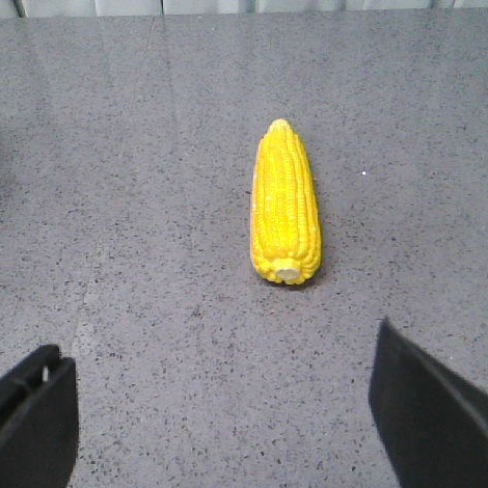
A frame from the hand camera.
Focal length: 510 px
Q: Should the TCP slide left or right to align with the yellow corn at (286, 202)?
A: right
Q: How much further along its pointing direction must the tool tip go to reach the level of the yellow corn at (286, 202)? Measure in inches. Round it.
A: 10 in
